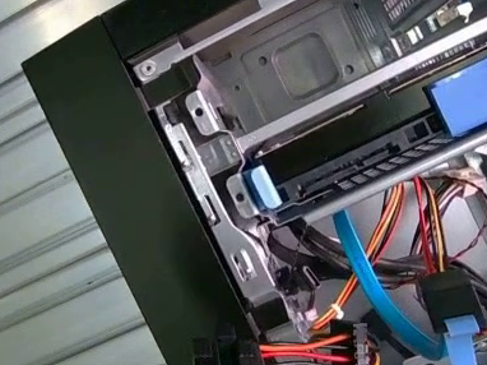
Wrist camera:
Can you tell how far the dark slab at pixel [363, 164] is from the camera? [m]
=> Maybe 0.195 meters.
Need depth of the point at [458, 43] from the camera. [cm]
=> 18.6 centimeters.
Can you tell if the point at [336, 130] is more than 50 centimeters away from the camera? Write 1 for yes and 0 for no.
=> 0
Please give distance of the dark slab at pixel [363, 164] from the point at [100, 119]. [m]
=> Straight line: 0.100 meters.
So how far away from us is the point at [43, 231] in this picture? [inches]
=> The point at [43, 231] sits about 14.3 inches away.
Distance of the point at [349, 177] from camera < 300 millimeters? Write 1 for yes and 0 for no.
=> 1
